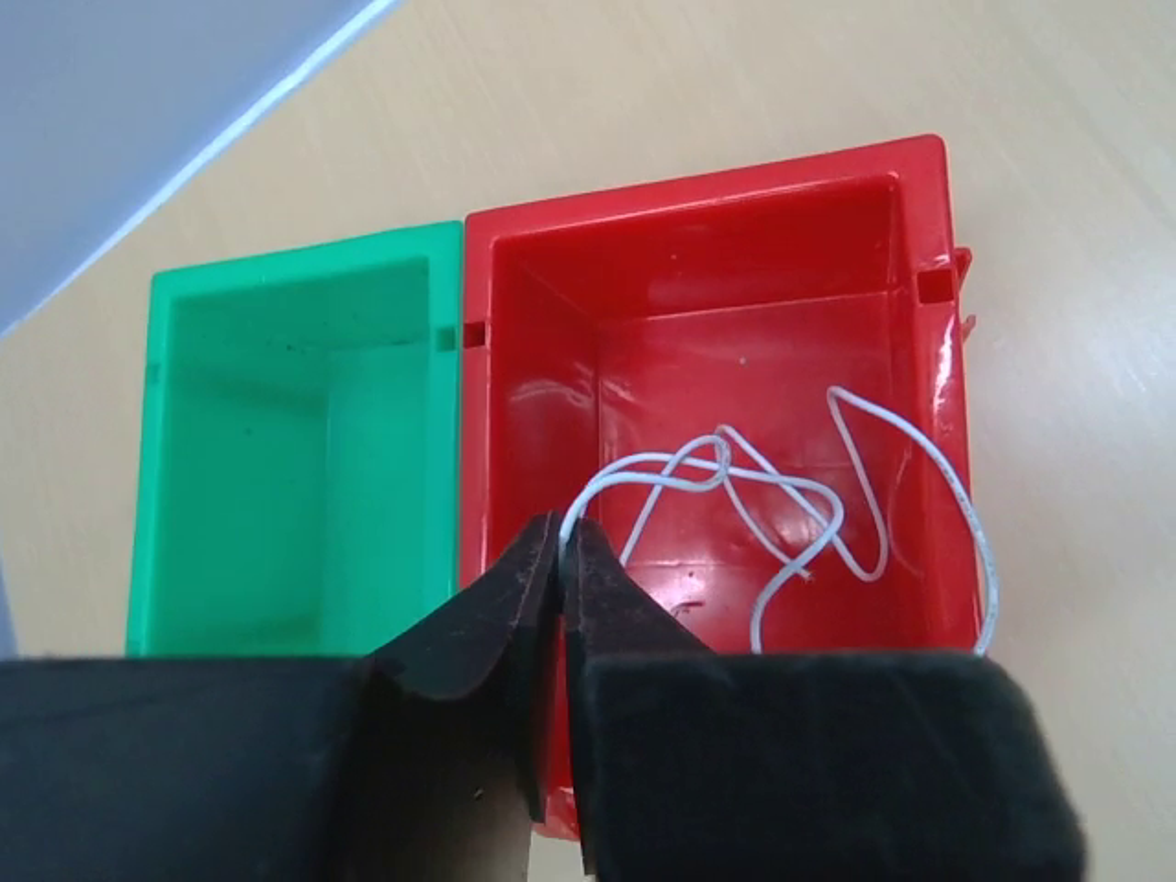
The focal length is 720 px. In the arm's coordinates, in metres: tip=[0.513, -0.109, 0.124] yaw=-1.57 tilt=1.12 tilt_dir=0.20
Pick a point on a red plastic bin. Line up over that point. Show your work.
Red plastic bin: at (644, 316)
Where the gripper would land: (687, 550)
Offset right in the picture ≈ -0.010 m
Offset up in the picture ≈ 0.079 m
Picture right, in the arm's axes = (cos(yaw), sin(yaw)) = (cos(-1.57), sin(-1.57)) = (0.001, -1.000)
Picture up, in the arm's axes = (-sin(yaw), cos(yaw)) = (1.000, 0.001)
Move = offset right × picture right + offset up × picture up = -0.010 × (0.001, -1.000) + 0.079 × (1.000, 0.001) = (0.079, 0.010) m
Target = tip + move = (0.513, -0.109) + (0.079, 0.010) = (0.592, -0.099) m
Length of the move = √(0.079² + 0.010²) = 0.080 m
Already lined up (within 0.02 m)? 0.080 ≥ 0.02, so no
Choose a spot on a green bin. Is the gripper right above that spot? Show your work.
Green bin: at (296, 531)
Where the gripper would land: (687, 550)
Offset right in the picture ≈ -0.151 m
Offset up in the picture ≈ 0.009 m
Picture right, in the arm's axes = (cos(yaw), sin(yaw)) = (cos(-1.57), sin(-1.57)) = (0.001, -1.000)
Picture up, in the arm's axes = (-sin(yaw), cos(yaw)) = (1.000, 0.001)
Move = offset right × picture right + offset up × picture up = -0.151 × (0.001, -1.000) + 0.009 × (1.000, 0.001) = (0.009, 0.151) m
Target = tip + move = (0.513, -0.109) + (0.009, 0.151) = (0.522, 0.042) m
Length of the move = √(0.009² + 0.151²) = 0.151 m
Lined up (within 0.02 m)? 0.151 ≥ 0.02, so no
